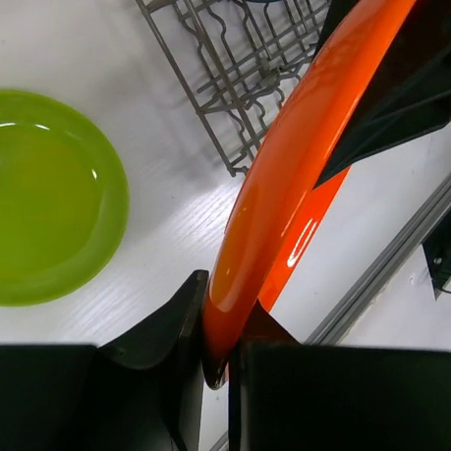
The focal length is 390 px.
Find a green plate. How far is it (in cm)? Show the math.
Location: (24, 187)
Edge pixels: (23, 91), (23, 304)
Apparent size = 304 - 91 = 213 px
Actual size: about 15.1 cm
Distance = focal length * actual size / apparent size = 390 * 15.1 / 213 = 27.6 cm
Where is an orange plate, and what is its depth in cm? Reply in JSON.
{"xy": [273, 203], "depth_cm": 7.9}
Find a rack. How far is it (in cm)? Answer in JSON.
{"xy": [255, 48], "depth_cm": 36.8}
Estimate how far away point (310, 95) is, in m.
0.08
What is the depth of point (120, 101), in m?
0.31
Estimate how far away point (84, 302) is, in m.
0.32
